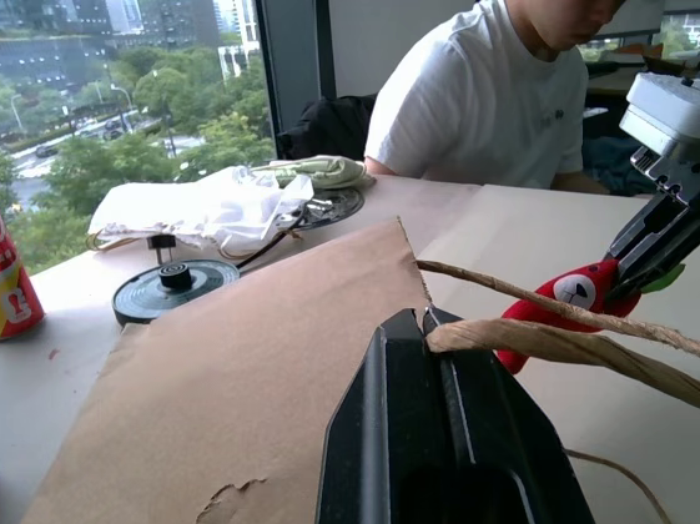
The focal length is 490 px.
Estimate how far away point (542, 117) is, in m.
0.87
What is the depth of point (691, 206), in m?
0.22
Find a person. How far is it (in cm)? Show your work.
Pixel: (505, 100)
Opposite edges: (387, 79), (585, 95)
Apparent size = √((585 - 387)² + (95 - 79)²) = 199 px
True size ≈ 37.0 cm
Depth = focal length · true size / apparent size = 490 · 37.0 / 199 = 91.1 cm
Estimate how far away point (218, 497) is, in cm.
11.5
